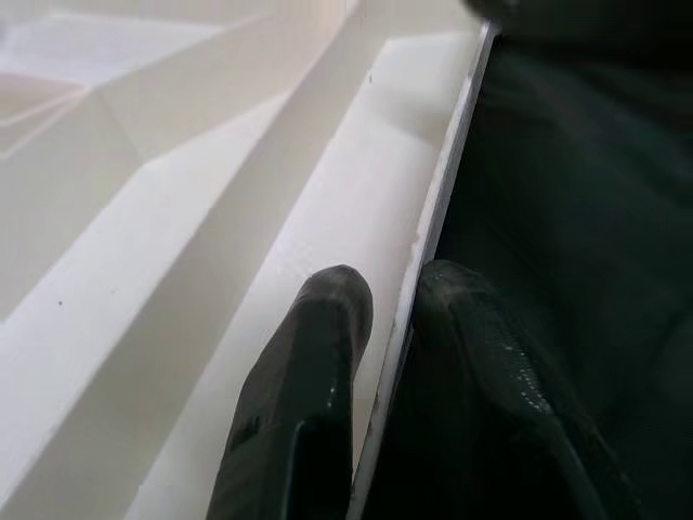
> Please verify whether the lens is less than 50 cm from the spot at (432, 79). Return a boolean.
true
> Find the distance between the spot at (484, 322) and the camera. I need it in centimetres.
7.0 cm
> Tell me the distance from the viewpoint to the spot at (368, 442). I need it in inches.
3.0 in
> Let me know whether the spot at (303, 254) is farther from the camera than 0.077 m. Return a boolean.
true
